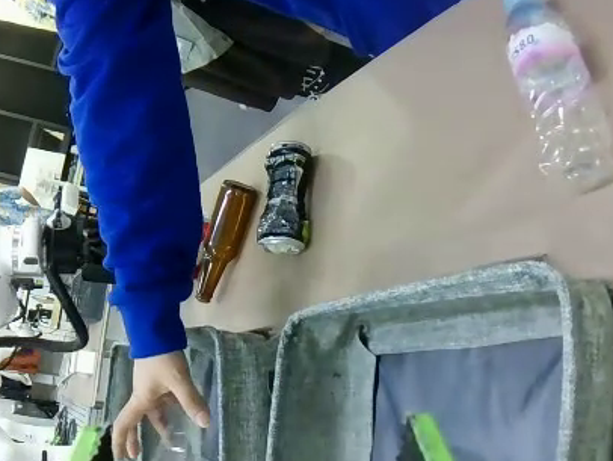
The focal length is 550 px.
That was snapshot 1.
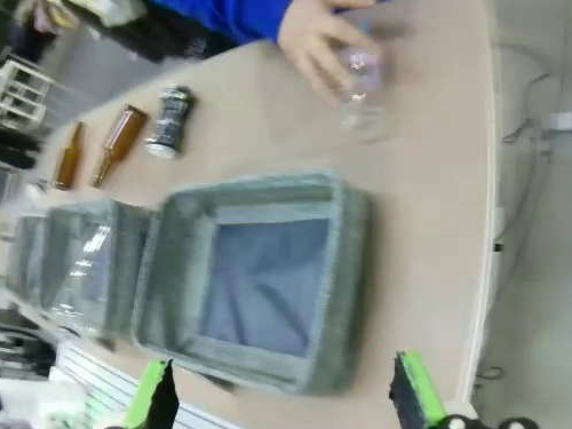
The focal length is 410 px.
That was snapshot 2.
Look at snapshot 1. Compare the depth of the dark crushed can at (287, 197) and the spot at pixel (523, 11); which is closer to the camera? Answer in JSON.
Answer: {"result": "spot at pixel (523, 11)"}
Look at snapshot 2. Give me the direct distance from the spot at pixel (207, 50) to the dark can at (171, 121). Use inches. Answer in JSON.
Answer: {"result_in": 36.7}
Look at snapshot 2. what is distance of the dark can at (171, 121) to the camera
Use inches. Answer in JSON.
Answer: {"result_in": 27.7}
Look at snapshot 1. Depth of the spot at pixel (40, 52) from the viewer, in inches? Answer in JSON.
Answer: {"result_in": 200.2}
